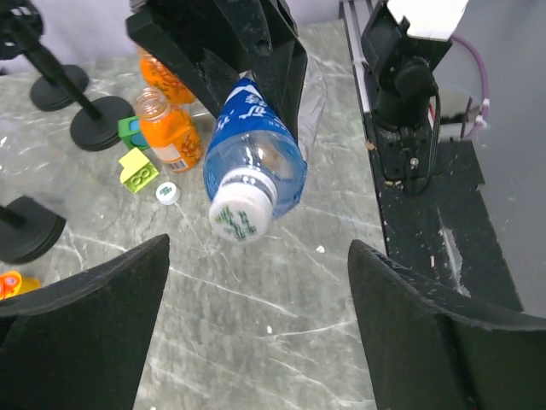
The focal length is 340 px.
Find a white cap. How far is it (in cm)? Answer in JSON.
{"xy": [167, 194], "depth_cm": 45.1}
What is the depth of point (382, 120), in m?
0.437
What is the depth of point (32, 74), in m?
0.665
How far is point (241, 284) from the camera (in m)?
0.386
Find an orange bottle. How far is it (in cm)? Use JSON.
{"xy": [156, 74], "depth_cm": 48.1}
